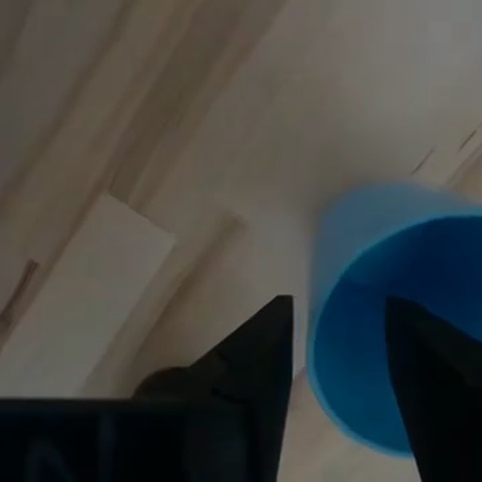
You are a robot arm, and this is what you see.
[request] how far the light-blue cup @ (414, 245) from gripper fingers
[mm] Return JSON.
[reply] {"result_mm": 111}
